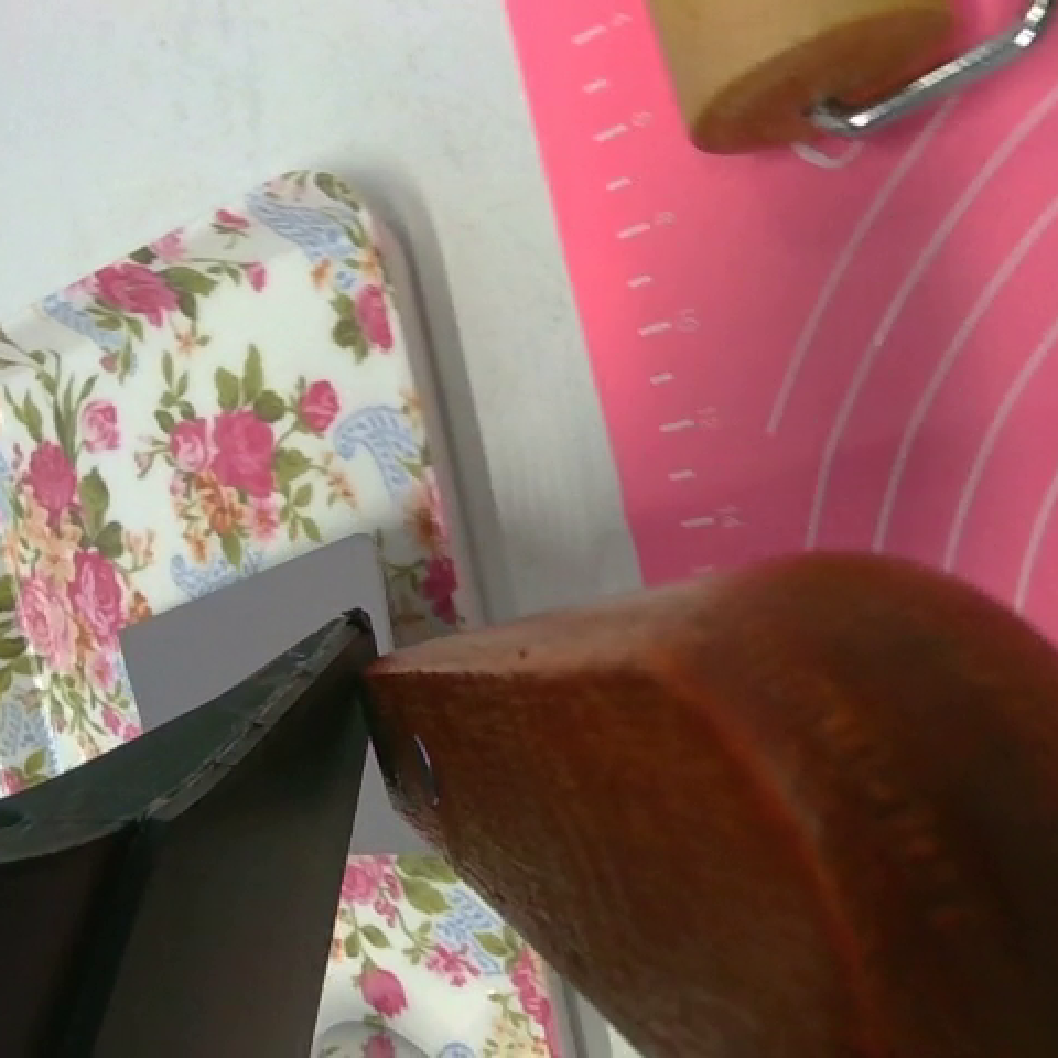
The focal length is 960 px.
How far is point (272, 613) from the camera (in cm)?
25.0
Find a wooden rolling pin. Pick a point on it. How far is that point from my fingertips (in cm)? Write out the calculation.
Where the fingertips would meet: at (515, 649), depth ≈ 14.9 cm
Wooden rolling pin: at (770, 56), depth ≈ 12.8 cm
Ahead = object depth − fingertip depth = 12.8 − 14.9 = -2.1 cm
Right of the fingertips ≈ 3.5 cm
Down from the fingertips ≈ -8.2 cm
Distance = √(ahead² + right² + down²) = √((-2.1)² + 3.5² + (-8.2)²) = 9.2 cm
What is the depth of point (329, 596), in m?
0.24
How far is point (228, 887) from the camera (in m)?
0.09
